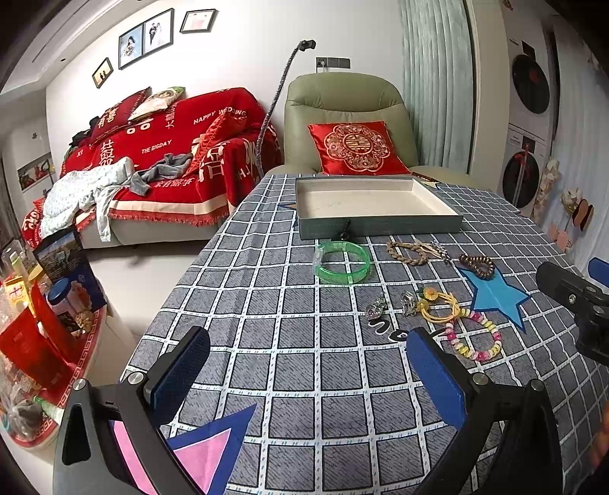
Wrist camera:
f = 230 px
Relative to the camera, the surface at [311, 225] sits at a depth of 343mm.
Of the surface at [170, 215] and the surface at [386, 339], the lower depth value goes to the surface at [386, 339].
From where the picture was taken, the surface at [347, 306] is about 245mm away.
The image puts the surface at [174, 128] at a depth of 1339mm.
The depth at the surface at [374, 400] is 158mm.
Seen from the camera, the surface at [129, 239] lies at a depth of 1174mm.
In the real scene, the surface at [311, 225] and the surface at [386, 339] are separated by 198mm, point to point.
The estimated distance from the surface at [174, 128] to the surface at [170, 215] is 862mm.
